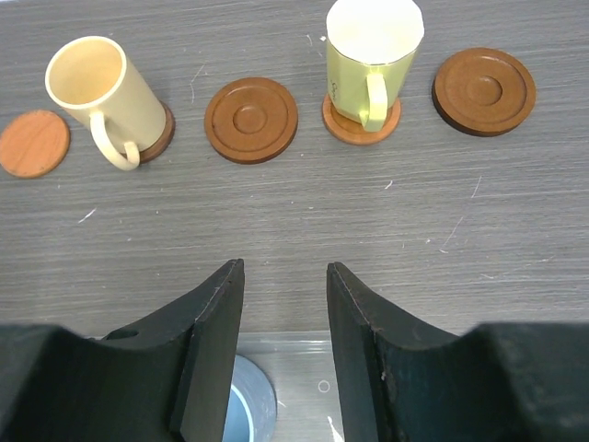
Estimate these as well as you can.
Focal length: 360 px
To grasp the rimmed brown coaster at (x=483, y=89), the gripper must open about 0.111 meters.
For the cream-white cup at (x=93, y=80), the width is 0.073 meters.
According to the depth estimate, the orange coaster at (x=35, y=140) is 0.437 meters from the camera.
